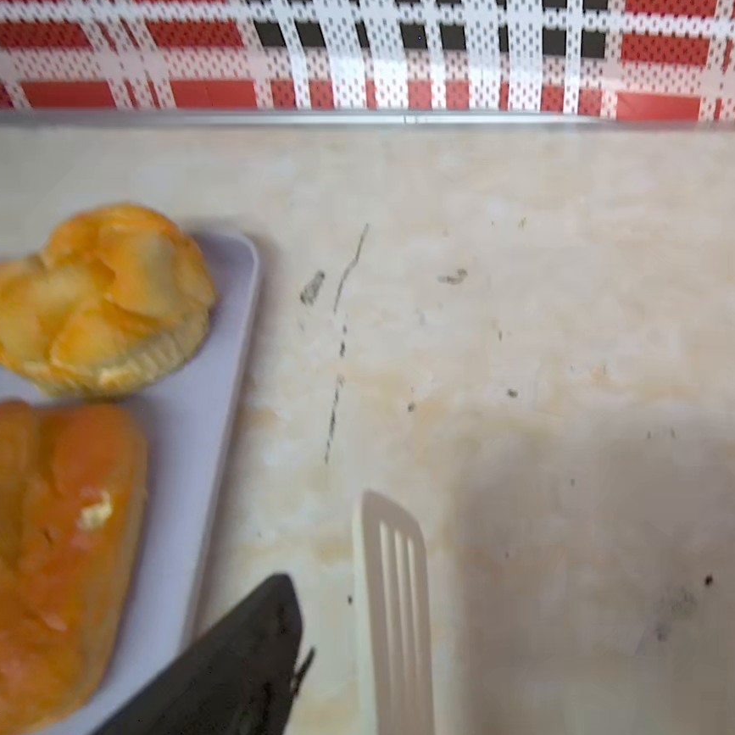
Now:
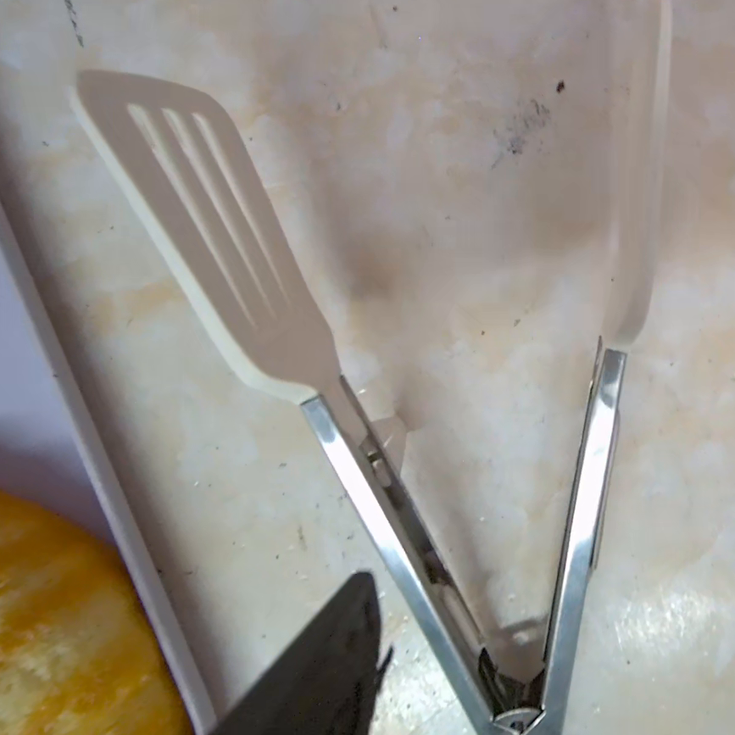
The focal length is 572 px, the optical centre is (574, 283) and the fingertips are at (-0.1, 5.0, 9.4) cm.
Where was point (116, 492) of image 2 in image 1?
out of view
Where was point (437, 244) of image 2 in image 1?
[568, 724]
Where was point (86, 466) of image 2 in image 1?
out of view
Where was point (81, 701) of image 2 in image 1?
out of view
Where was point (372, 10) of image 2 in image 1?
[554, 479]
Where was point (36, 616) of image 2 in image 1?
out of view
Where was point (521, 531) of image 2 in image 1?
out of view
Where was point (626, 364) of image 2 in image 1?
out of view
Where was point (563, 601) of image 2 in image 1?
out of view
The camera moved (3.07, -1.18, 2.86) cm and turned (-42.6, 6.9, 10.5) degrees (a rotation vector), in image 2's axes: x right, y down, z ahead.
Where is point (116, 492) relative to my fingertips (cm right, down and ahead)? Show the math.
In image 1: out of view, so can't triangulate
Depth ≈ 18.4 cm
Right of the camera ≈ -14.9 cm
Down from the camera ≈ 6.3 cm
Offset = (right, down, depth) - fingertips = (-14.9, 6.3, 18.4) - (-0.1, 5.0, 9.4) = (-14.8, 1.3, 9.0) cm
Between the fingers? no
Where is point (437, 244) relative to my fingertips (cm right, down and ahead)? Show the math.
In image 1: (568, 724)
Lens distortion: small
Without the rotation = (568, 724) rotated by (42.6, -6.9, -10.5) degrees = (533, 236)
Parallax in x = 533 - 437 = 96 px
Pixels from centre = 533 - 574 = -41 px
Depth = (focal length * move right - pixels from centre * move ahead) / parallax = (572 * 3.07 - (-41) * 2.86) / 96 = (1756.04 - (-117.26)) / 96 = 1873.3 / 96 = 19.5 cm
Right of the camera = (x - centre x) * depth / focal length = (437 - 574) * 19.5 / 572 = -4.7 cm
Down from the camera = (y - centre y) * depth / focal length = (244 - 283) * 19.5 / 572 = -1.3 cm
Offset = (right, down, depth) - fingertips = (-4.7, -1.3, 19.5) - (-0.1, 5.0, 9.4) = (-4.6, -6.3, 10.1) cm
Between the fingers? no
